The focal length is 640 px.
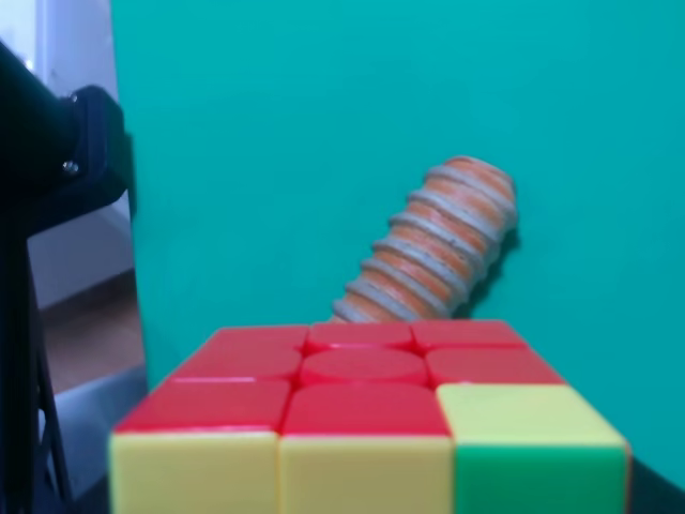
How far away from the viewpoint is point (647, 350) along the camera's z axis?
1.079 ft

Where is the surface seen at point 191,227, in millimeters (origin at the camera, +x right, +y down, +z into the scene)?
(-109, -25, 473)

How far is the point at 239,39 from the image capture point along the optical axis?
53.2 centimetres

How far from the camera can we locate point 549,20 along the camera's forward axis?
42.3 cm

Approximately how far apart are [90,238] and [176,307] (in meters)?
0.974

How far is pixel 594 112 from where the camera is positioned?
15.31 inches

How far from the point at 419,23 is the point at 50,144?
27.2 cm

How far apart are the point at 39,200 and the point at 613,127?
1.261ft

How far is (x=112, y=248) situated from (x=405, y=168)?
109.7 centimetres

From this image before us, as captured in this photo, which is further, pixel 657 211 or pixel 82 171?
pixel 82 171

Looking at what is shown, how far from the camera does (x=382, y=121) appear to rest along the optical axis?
448 mm

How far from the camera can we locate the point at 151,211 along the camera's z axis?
1.615ft

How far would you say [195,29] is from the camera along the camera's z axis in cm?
55.6

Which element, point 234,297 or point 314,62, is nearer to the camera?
point 234,297

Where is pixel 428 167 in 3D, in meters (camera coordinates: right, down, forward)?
(0.058, -0.062, 0.421)

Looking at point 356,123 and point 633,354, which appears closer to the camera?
point 633,354

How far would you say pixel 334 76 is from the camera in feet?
1.574
